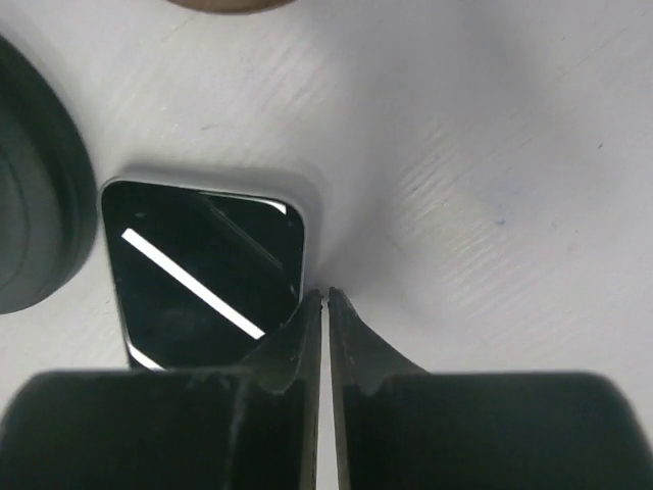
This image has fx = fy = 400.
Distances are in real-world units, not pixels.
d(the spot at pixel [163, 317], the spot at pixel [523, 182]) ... 5.3 in.
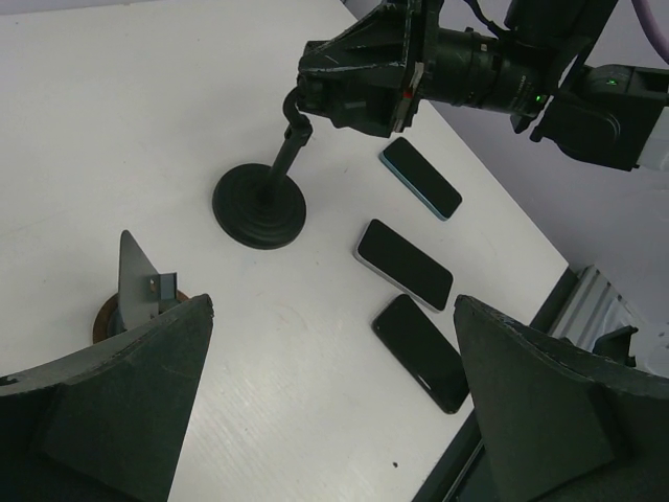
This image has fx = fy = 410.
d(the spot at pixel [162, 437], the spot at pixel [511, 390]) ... 3.6 in.
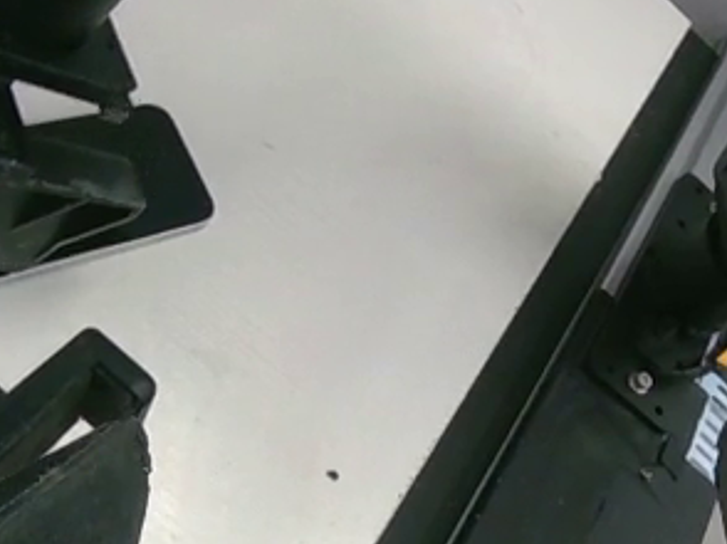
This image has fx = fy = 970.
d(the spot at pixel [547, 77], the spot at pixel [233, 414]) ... 13.4 in.
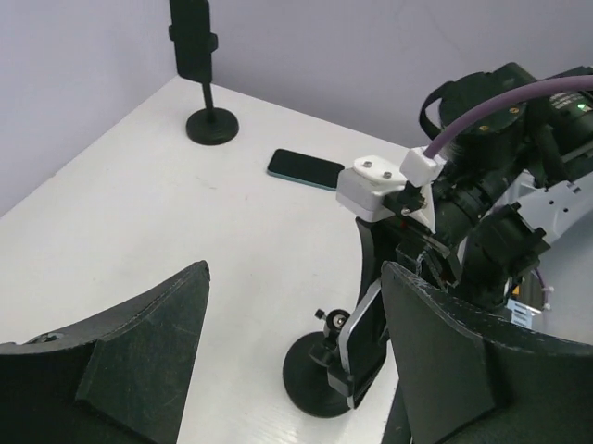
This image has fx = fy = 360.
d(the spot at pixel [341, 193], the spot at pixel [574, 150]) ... 7.4 in.
